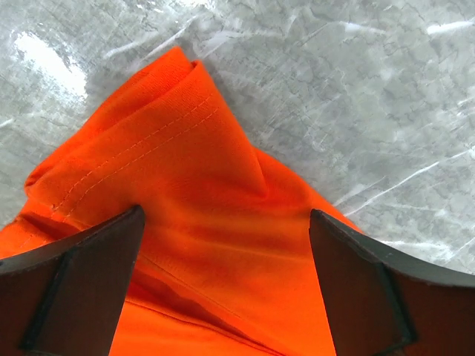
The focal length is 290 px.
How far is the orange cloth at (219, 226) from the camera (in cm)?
16.8
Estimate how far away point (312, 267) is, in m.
0.177
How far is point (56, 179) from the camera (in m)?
0.129
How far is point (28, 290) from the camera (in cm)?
6.9
